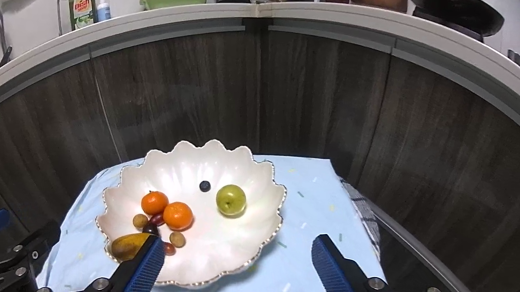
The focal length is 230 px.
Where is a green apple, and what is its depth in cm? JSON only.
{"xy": [231, 199], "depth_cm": 34.0}
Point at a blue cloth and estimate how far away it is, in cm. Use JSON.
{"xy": [308, 217], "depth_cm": 36.0}
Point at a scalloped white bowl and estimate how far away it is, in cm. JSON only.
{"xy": [264, 177], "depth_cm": 36.7}
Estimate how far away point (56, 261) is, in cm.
27.7
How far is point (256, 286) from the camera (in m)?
0.27
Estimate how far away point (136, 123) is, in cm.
51.6
